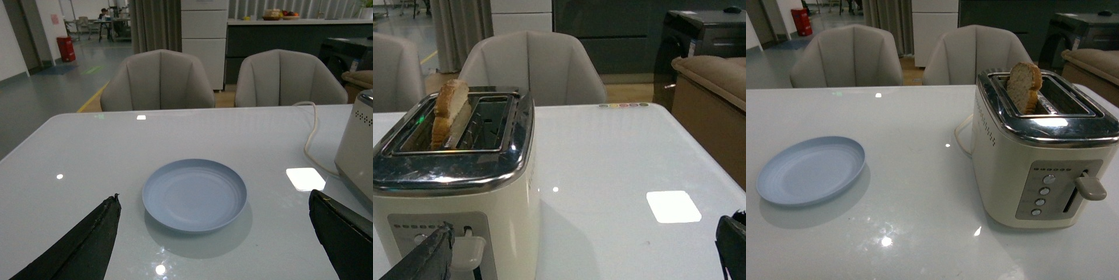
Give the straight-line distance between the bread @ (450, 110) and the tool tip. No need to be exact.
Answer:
Approximately 269 millimetres.
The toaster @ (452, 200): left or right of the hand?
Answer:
Left.
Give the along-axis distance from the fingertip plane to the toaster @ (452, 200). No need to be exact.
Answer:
Approximately 126 millimetres.
